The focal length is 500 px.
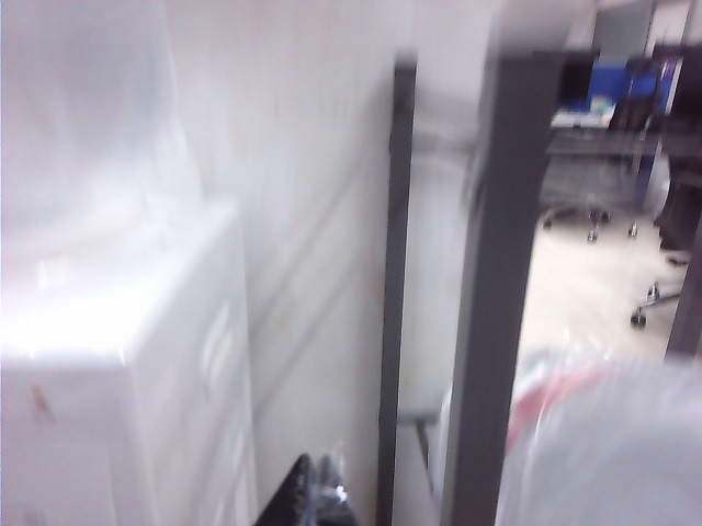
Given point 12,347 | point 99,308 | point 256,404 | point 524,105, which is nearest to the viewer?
point 524,105

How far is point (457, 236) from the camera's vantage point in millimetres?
521

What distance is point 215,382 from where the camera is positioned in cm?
39.7

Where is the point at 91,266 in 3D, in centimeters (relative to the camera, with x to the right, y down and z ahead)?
(-16.3, 0.3, 30.8)

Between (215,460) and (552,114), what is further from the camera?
(215,460)

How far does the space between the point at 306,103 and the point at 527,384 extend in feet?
1.047

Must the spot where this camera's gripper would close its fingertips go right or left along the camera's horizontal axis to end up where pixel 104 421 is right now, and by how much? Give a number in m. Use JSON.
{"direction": "left", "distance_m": 0.111}

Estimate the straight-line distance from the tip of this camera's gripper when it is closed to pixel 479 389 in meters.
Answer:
0.103

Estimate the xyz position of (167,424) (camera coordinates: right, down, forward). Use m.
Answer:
(-0.108, 0.093, 0.285)

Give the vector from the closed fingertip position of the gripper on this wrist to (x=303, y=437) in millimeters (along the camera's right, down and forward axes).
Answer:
(-57, 179, 516)

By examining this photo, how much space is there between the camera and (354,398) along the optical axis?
59.0cm

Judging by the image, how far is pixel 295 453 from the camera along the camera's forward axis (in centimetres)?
61.9

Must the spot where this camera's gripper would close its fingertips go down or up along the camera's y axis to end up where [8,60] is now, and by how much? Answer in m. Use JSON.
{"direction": "up", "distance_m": 0.135}

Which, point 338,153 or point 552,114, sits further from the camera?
point 338,153

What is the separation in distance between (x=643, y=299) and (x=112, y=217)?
3.252m

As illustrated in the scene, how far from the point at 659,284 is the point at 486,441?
11.657 ft

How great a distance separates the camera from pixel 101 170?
0.306 m

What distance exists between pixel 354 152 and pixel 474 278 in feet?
1.125

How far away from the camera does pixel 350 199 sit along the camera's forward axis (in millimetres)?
508

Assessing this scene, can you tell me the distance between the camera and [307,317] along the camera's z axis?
1.826 ft

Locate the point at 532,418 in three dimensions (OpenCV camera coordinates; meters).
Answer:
(0.118, 0.106, 0.338)

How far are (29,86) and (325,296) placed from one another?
1.137 feet

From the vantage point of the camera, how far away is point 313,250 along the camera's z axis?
1.734 feet

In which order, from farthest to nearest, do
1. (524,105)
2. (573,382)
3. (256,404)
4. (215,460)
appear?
1. (256,404)
2. (215,460)
3. (573,382)
4. (524,105)

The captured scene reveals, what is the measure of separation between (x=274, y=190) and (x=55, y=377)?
12.21 inches

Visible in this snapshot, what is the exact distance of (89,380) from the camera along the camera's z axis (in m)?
0.229
